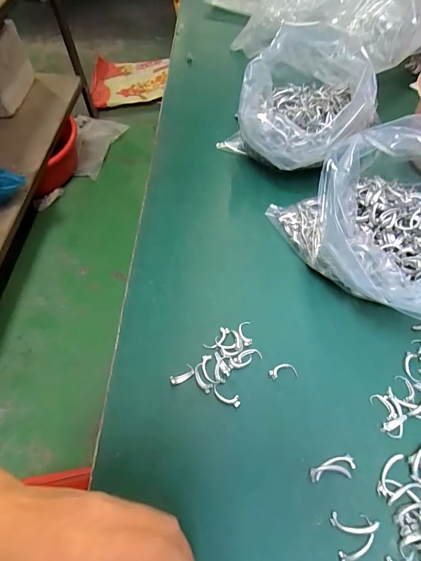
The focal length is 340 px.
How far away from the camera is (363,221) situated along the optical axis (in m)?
0.30

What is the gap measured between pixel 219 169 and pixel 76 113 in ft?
4.28

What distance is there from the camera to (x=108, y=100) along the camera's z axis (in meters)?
1.48

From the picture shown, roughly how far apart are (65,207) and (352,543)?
51.31 inches

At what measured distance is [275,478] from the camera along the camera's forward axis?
0.24 meters

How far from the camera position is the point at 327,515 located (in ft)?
0.75

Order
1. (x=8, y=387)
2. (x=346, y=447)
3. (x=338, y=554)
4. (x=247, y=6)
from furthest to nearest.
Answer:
(x=8, y=387)
(x=247, y=6)
(x=346, y=447)
(x=338, y=554)

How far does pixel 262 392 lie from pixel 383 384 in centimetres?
9.8

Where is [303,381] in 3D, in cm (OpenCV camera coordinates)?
(7.5, 8.1, 27.6)

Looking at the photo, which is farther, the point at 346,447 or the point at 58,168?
the point at 58,168

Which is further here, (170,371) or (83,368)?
(83,368)

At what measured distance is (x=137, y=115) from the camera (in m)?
1.49

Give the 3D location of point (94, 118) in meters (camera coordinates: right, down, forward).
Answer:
(-0.496, -0.693, 1.466)

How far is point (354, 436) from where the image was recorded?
0.835ft

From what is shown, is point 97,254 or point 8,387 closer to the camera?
point 8,387

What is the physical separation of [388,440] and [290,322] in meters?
0.11

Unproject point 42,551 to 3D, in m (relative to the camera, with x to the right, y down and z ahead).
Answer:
(-0.079, 0.128, 0.161)

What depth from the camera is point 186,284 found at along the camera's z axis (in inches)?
12.74

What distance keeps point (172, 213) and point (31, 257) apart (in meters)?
0.99

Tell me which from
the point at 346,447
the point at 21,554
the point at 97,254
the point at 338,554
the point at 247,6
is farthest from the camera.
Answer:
the point at 97,254

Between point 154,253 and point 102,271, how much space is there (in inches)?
34.06

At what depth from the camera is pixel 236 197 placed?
38.9 centimetres

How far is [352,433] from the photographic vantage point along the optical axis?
0.26 meters
